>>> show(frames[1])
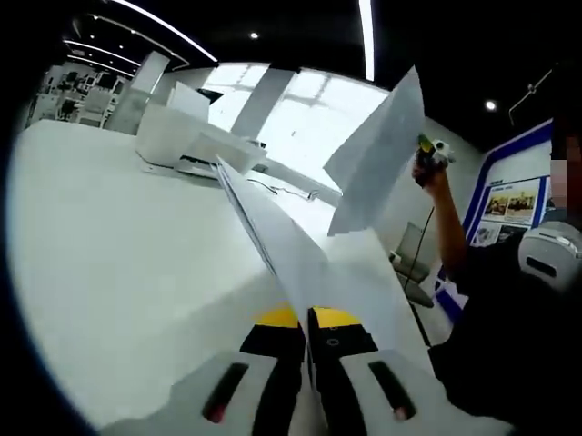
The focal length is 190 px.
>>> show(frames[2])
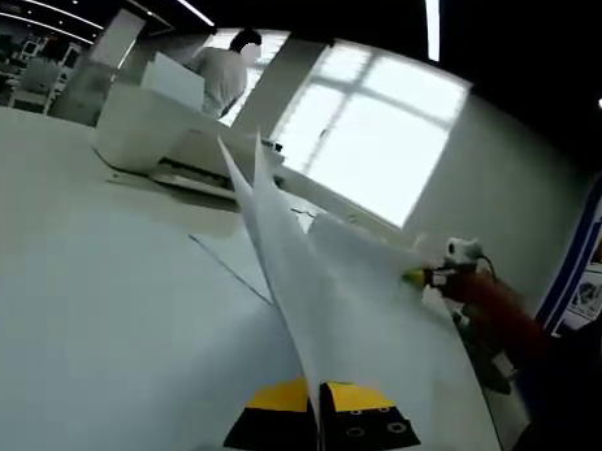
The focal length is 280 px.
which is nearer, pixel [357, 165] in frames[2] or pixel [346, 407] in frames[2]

The closer one is pixel [346, 407] in frames[2].

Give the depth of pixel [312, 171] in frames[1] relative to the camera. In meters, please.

It's about 2.64m away.

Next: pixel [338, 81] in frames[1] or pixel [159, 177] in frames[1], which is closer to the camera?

Pixel [159, 177] in frames[1] is nearer the lens.

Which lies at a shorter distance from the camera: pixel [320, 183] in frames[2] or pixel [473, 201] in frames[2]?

Looks like pixel [473, 201] in frames[2].

